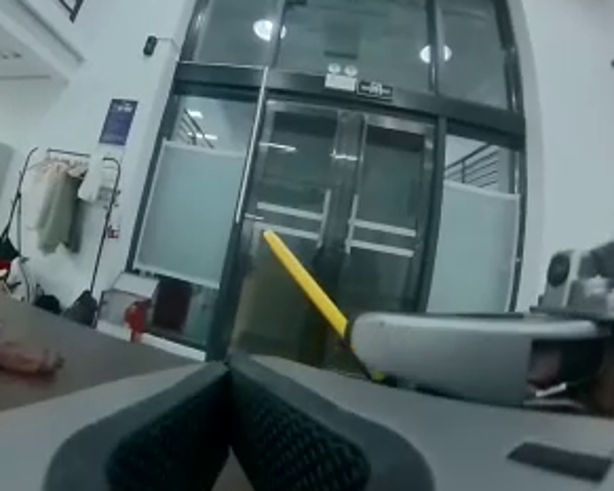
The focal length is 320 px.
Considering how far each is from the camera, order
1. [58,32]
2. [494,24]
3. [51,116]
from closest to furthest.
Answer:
1. [58,32]
2. [51,116]
3. [494,24]

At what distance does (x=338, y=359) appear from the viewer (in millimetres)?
2787

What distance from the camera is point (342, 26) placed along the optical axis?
300.6 cm

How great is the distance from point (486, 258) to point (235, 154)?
2552 millimetres

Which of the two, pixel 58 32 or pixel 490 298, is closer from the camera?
pixel 58 32

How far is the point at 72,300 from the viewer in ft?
7.48

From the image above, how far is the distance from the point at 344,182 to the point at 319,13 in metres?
1.93

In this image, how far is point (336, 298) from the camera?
9.266ft

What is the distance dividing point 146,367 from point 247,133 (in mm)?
2591

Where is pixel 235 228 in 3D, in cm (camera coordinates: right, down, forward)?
(-61.5, -14.2, 271.4)

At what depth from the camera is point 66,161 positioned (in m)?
2.09

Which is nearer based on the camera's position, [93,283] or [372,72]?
[93,283]

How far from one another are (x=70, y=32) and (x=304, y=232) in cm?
296.3

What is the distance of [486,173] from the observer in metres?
3.05

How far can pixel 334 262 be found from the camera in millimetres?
2834

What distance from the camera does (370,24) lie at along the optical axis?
3.03 metres

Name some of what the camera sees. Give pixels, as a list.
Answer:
- knife (304,285)

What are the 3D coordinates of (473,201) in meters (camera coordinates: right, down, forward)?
(1.595, -0.389, 2.998)
